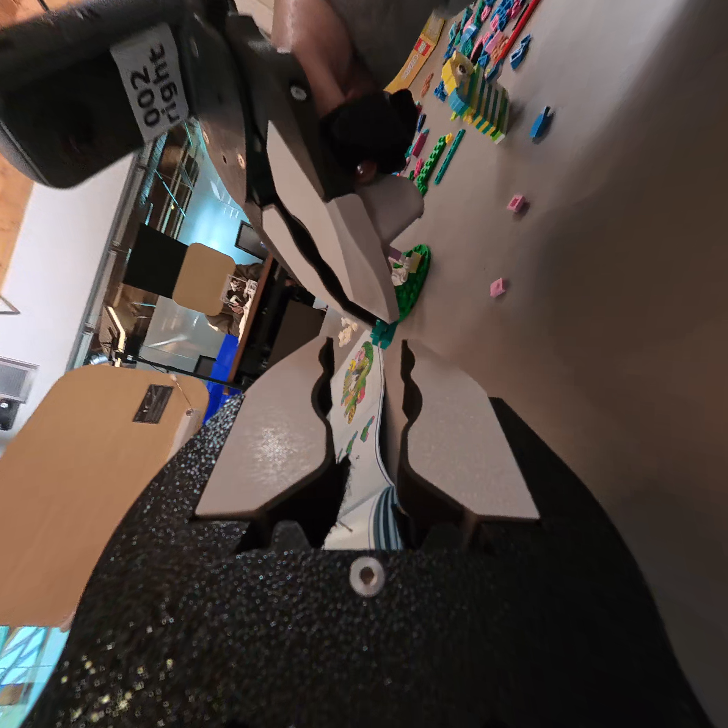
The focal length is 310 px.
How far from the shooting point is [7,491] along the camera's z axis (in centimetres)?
40.4

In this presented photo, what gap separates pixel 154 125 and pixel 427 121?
358 mm

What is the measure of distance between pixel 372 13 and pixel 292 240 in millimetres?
106

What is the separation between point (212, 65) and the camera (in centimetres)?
12.6

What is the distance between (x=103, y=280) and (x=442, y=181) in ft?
13.797

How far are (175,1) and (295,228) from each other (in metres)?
0.099

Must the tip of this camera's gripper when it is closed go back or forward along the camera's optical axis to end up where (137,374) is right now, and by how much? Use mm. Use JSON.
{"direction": "forward", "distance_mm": 385}

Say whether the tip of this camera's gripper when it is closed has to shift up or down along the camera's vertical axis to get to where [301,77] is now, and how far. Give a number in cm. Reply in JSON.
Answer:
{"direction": "up", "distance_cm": 9.5}

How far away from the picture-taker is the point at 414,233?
1.051ft

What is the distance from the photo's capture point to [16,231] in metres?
2.899

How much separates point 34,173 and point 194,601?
16.7 cm

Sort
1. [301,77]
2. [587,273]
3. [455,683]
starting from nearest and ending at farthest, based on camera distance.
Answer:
1. [455,683]
2. [301,77]
3. [587,273]

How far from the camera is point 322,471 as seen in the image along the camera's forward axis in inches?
2.79

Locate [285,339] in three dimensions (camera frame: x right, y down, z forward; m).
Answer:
(-0.178, -0.056, 0.693)

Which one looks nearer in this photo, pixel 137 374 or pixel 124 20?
pixel 124 20

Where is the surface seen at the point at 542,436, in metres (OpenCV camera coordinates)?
(0.075, 0.031, 0.129)

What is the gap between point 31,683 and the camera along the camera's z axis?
132.65 inches

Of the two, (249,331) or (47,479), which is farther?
(249,331)

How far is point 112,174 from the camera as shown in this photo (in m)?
3.119

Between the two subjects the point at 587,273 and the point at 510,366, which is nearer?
the point at 587,273

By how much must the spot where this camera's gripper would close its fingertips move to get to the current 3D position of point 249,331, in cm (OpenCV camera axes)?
(-65.1, -17.3, 159.4)

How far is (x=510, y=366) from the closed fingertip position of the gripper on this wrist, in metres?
0.076

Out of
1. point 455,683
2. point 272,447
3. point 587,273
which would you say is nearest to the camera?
point 455,683

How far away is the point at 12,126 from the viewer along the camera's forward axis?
105 millimetres

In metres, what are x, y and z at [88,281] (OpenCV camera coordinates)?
(-2.867, -0.858, 3.179)

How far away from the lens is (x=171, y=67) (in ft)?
0.452

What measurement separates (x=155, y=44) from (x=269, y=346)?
207.0 cm
